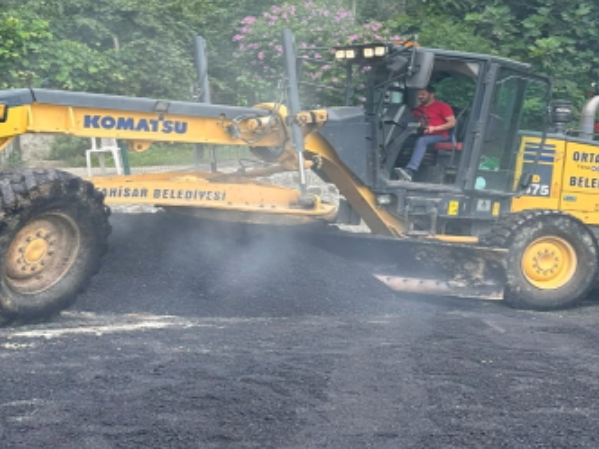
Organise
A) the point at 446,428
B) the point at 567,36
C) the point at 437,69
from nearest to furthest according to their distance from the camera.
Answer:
the point at 446,428 → the point at 437,69 → the point at 567,36

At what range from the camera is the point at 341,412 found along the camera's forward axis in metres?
5.07

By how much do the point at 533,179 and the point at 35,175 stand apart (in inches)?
176

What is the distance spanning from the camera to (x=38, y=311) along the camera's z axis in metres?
6.68

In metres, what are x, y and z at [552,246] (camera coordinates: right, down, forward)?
(2.22, 0.19, 8.49)

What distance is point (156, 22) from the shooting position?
15.9 metres

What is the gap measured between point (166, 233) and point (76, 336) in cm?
238

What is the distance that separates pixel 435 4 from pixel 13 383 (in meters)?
9.90

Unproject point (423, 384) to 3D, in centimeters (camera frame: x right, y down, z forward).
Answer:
(70, 90, 558)

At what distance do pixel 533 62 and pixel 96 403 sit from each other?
9132mm

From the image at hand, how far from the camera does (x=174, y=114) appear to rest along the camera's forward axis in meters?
7.40

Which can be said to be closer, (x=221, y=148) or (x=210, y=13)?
(x=221, y=148)

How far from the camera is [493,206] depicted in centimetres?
873

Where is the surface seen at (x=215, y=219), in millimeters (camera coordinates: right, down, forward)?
(-681, -50, 8181)

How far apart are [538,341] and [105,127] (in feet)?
11.3

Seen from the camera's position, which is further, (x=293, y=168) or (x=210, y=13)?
(x=210, y=13)

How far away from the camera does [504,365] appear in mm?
6116

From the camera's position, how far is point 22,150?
13.2 m

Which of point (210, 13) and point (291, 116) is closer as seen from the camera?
point (291, 116)

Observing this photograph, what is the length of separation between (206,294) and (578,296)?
127 inches

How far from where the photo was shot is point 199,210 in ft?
26.4

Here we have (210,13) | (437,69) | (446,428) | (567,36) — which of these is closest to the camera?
(446,428)

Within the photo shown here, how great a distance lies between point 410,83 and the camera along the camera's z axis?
8.14 metres
